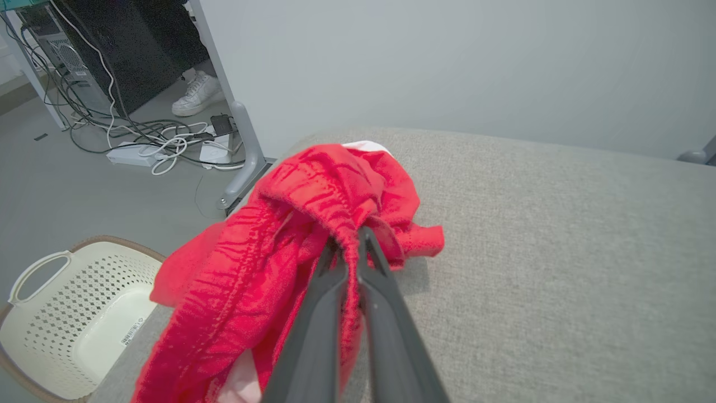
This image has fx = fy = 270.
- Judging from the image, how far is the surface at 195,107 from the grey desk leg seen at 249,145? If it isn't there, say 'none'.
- 0.602 m
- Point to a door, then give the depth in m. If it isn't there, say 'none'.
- none
